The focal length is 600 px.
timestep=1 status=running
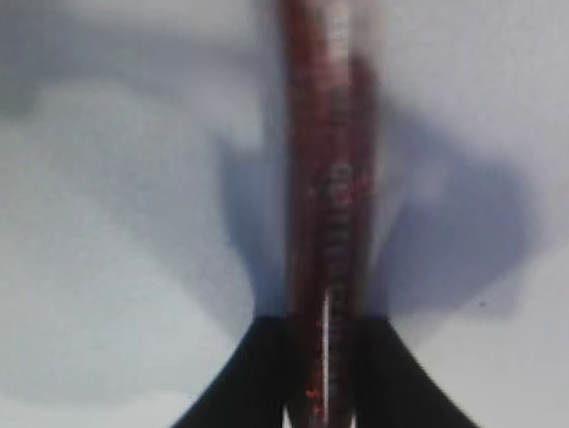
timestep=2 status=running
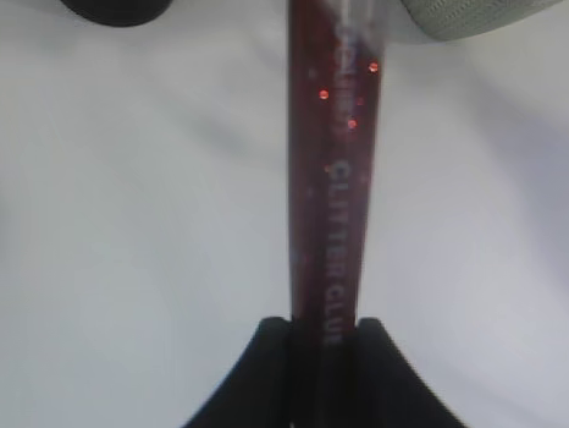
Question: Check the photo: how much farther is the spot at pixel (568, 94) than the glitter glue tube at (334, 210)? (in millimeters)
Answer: 396

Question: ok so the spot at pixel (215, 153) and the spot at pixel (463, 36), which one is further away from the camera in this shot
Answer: spot at pixel (463, 36)

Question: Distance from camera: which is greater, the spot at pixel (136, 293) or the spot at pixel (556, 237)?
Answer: spot at pixel (556, 237)

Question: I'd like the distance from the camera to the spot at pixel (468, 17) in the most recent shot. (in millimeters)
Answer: 409

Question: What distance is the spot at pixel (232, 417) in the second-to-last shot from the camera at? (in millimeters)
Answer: 83

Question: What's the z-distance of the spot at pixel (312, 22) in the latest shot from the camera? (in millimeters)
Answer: 79

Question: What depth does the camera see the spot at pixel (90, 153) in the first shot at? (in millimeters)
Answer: 105

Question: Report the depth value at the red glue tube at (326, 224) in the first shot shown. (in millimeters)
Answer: 100

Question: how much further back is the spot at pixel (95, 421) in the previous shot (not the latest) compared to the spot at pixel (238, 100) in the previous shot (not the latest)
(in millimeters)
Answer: 34

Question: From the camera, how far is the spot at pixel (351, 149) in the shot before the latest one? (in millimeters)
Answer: 96

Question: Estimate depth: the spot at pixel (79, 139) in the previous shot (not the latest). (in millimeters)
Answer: 104

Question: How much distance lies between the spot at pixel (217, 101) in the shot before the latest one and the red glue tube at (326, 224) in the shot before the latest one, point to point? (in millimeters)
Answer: 27

